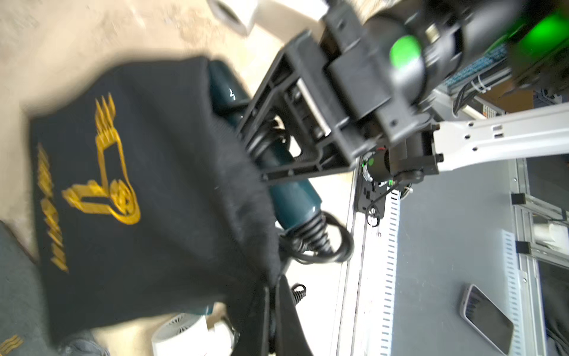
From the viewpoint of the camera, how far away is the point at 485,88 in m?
0.528

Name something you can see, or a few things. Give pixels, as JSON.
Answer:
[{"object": "black pouch", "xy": [153, 185]}, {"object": "dark teal hair dryer", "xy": [292, 193]}]

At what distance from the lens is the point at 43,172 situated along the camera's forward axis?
22.5 cm

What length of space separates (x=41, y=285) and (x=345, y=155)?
38.9cm

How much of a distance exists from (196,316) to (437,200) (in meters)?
0.558

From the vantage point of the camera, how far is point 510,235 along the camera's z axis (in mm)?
525

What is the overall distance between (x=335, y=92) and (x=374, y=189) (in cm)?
38.5

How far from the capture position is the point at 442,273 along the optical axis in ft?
1.458

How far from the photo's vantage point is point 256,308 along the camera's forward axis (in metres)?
0.069

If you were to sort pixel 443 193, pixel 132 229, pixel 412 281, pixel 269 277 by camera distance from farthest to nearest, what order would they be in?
pixel 443 193 > pixel 412 281 > pixel 132 229 > pixel 269 277

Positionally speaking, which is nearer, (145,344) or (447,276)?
(145,344)

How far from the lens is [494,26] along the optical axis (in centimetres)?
10.7

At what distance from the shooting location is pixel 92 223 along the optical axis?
0.629 feet

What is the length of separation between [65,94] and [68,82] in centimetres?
2.2

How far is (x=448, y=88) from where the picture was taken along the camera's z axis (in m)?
0.577

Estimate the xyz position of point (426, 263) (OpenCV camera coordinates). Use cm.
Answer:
(33.4, 18.7, 43.8)

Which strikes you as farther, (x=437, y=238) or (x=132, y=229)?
(x=437, y=238)

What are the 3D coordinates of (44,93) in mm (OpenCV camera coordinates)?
(-370, -119, 319)
